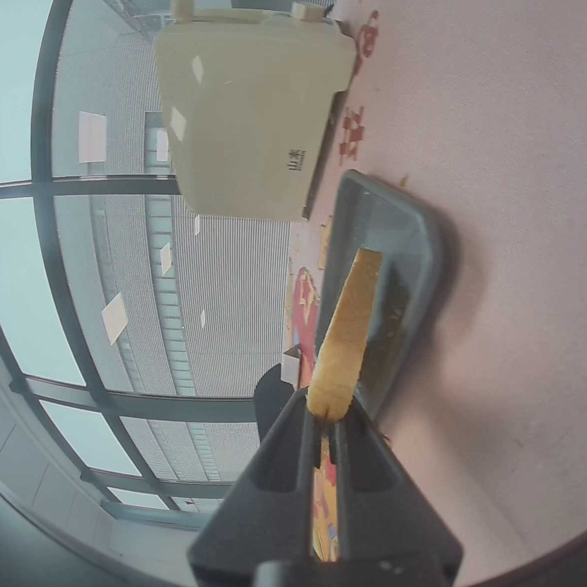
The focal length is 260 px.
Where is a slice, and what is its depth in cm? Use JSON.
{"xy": [348, 326], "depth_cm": 8.3}
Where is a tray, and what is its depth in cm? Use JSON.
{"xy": [411, 246], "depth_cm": 10.2}
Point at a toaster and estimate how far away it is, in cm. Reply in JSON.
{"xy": [249, 118], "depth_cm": 20.2}
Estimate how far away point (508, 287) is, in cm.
6.0
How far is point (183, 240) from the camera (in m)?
1.18
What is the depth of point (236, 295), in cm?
135.9
